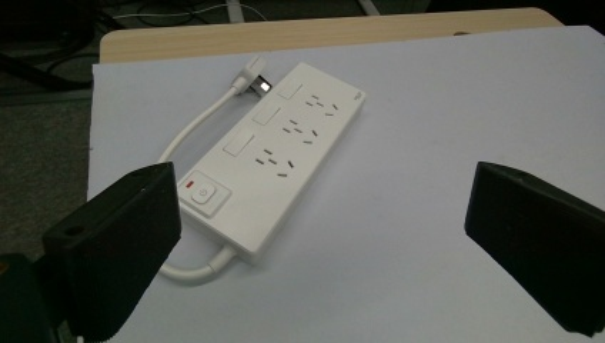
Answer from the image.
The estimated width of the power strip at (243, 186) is 8.6 cm.
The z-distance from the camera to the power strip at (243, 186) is 25.1 cm.
